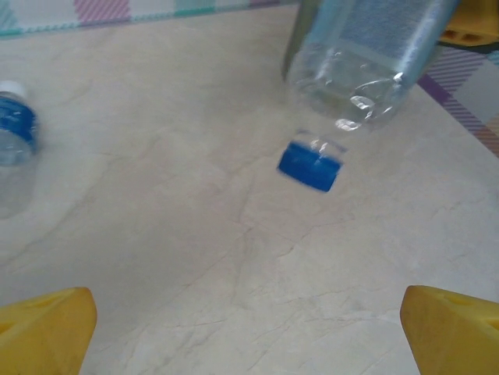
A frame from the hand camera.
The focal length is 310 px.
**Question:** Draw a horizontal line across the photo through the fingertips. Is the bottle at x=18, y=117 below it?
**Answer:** No.

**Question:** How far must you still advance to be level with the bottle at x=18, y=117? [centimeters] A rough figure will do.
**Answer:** 25 centimeters.

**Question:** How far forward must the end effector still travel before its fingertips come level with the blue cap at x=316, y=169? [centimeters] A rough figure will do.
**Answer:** 8 centimeters.

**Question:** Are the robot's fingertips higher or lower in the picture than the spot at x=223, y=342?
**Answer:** Higher.

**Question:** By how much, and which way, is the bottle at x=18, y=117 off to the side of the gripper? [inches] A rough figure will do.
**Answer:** Left 9 inches.

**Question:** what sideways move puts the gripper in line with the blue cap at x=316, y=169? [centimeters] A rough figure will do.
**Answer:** Right 4 centimeters.

